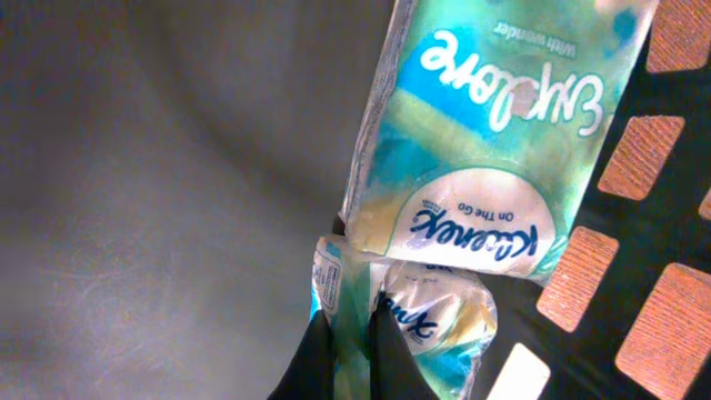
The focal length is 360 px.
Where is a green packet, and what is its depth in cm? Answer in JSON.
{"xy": [502, 76], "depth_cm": 7.8}
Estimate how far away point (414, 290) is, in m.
0.089
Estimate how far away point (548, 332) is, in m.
0.169
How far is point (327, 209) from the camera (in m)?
0.128
